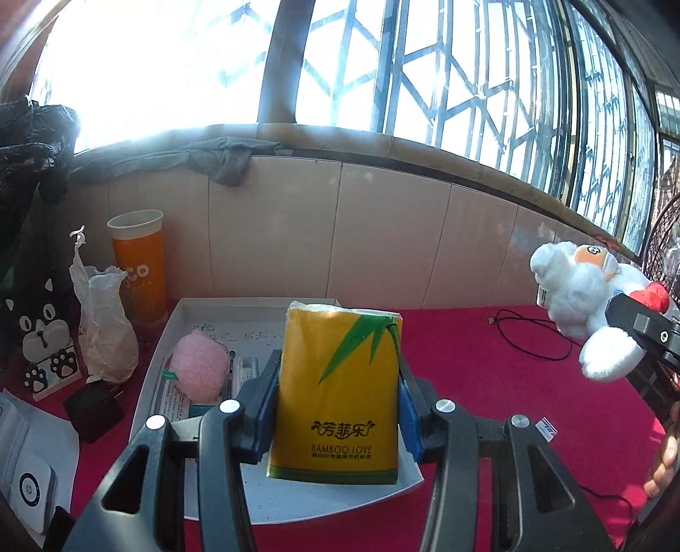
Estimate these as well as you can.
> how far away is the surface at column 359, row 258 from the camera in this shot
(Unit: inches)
17.2 inches
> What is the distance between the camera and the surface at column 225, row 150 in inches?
12.3 inches
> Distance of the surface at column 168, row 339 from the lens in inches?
11.2 inches
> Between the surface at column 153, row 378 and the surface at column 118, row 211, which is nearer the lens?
The surface at column 153, row 378
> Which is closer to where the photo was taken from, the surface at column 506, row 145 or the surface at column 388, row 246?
The surface at column 388, row 246
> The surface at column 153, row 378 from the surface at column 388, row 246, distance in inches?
15.6 inches
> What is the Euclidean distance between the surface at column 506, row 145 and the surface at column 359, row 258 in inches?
25.9 inches
